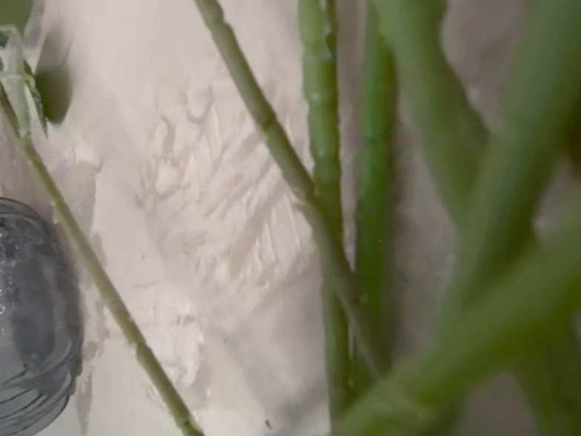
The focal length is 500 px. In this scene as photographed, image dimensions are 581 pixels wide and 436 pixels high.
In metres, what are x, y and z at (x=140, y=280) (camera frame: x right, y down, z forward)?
(-0.051, 0.019, 0.164)

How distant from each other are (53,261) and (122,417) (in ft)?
0.213

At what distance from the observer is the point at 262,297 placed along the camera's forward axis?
123 mm

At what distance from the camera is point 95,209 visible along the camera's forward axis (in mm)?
184

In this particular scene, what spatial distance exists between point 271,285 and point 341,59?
52 millimetres

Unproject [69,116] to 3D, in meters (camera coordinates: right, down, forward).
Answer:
(-0.089, -0.038, 0.191)

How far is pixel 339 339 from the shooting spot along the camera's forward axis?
0.339 feet

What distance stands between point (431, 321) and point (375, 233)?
0.017 m

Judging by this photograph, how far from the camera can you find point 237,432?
13.7 cm

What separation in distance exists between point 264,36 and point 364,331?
62 millimetres

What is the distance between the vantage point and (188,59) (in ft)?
0.427

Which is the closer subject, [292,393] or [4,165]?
[292,393]

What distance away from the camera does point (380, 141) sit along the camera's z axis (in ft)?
0.298

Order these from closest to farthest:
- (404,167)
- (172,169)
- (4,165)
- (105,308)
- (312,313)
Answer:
(404,167)
(312,313)
(172,169)
(105,308)
(4,165)

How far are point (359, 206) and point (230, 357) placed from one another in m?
0.062

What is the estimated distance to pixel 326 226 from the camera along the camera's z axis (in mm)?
99

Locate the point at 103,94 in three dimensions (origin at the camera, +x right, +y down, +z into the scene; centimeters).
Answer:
(-6.6, -4.0, 16.8)

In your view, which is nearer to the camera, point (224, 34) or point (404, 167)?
point (404, 167)

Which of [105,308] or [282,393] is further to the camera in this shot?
[105,308]

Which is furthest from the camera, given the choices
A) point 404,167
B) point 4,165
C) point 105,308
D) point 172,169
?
point 4,165

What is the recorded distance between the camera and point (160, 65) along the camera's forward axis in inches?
5.51

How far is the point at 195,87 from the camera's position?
13.0cm

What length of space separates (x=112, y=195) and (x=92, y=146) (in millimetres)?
21
